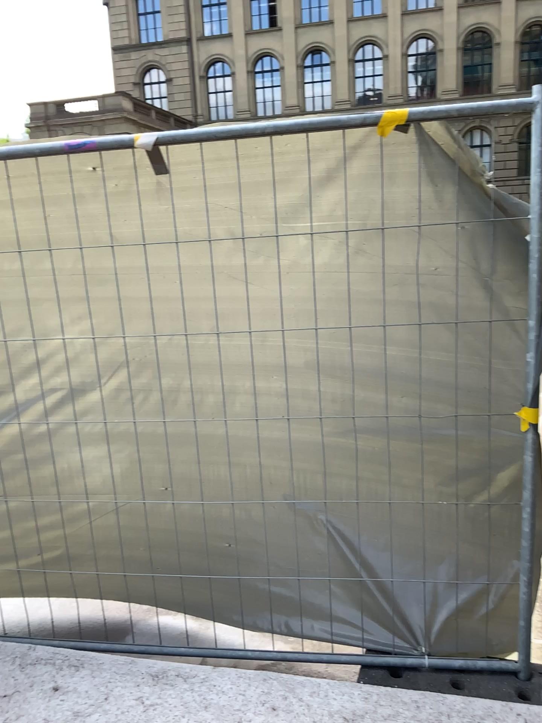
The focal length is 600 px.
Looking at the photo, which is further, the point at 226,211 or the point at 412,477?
the point at 412,477

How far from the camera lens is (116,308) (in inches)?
89.8

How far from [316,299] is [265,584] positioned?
45.3 inches

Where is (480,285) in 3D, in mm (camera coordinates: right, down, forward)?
(636, -227, 1840)

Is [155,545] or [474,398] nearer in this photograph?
[474,398]

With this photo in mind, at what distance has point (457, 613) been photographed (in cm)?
214

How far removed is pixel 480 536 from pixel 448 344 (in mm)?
722

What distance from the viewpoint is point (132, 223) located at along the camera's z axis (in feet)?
6.84

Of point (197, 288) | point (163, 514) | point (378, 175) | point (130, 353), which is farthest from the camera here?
point (163, 514)

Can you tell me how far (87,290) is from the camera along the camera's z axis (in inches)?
89.4

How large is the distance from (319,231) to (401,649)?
4.92 feet

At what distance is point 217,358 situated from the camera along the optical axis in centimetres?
230

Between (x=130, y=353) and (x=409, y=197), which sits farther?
(x=130, y=353)

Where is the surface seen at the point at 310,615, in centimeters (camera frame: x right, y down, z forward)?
(15, 100, 234)

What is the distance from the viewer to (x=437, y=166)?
1757mm

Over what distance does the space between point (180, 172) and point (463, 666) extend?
6.25 ft

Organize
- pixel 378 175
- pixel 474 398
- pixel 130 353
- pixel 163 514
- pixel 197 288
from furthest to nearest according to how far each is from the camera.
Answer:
pixel 163 514
pixel 130 353
pixel 197 288
pixel 474 398
pixel 378 175

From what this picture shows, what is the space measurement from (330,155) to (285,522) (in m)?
1.43

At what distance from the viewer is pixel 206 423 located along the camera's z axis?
7.95ft

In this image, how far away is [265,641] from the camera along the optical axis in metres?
2.26

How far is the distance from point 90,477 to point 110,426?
266mm

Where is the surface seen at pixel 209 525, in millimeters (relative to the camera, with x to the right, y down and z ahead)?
(-269, 706, 2559)

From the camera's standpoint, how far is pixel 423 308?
1949 millimetres
